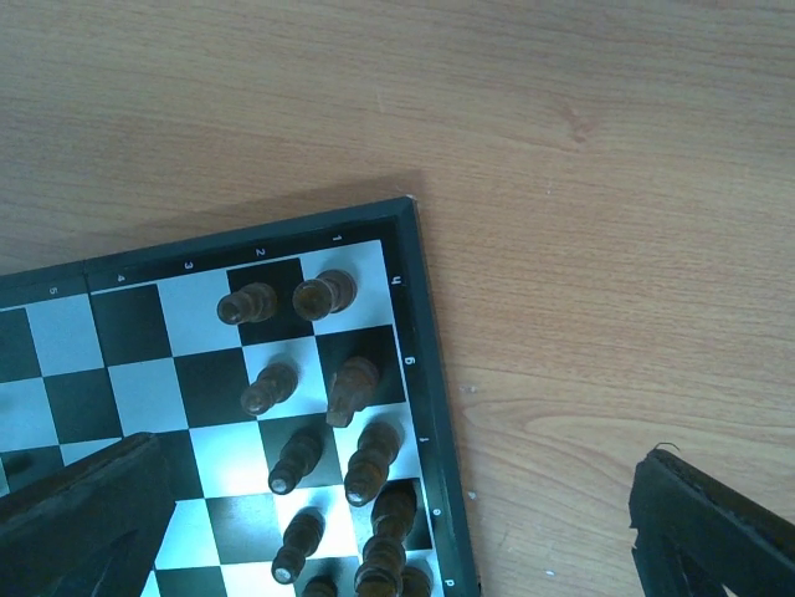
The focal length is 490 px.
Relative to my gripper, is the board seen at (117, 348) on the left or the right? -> left
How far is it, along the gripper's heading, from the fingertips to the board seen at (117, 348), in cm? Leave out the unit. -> 10.2
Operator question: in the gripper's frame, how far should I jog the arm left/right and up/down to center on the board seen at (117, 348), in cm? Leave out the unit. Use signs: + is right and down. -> [-12.2, 3.6]
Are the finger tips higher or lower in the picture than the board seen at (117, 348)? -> lower
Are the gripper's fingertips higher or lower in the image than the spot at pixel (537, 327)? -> lower
